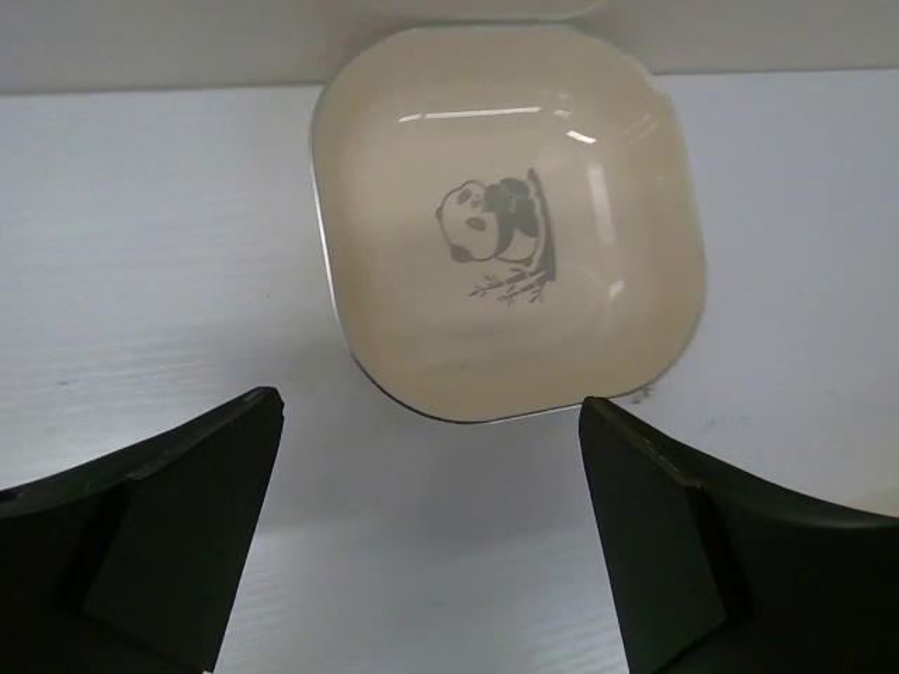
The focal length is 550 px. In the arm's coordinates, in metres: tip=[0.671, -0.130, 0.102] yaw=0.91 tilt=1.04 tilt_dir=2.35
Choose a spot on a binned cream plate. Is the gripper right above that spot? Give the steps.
Binned cream plate: pixel (510, 230)
Where the gripper would land: (393, 409)
Gap right in the picture ~ 0.047 m
Gap up in the picture ~ 0.076 m
Picture right, in the arm's axes = (cos(yaw), sin(yaw)) = (cos(0.91), sin(0.91)) = (0.614, 0.790)
Picture up, in the arm's axes = (-sin(yaw), cos(yaw)) = (-0.790, 0.614)
Move = gap right * picture right + gap up * picture up = 0.047 * (0.614, 0.790) + 0.076 * (-0.790, 0.614) = (-0.031, 0.084) m
Goal = tip + move = (0.671, -0.130) + (-0.031, 0.084) = (0.640, -0.046) m
Distance to move = sqrt((-0.031)**2 + 0.084**2) = 0.090 m
Lined up (within 0.02 m)? 0.090 >= 0.02, so no
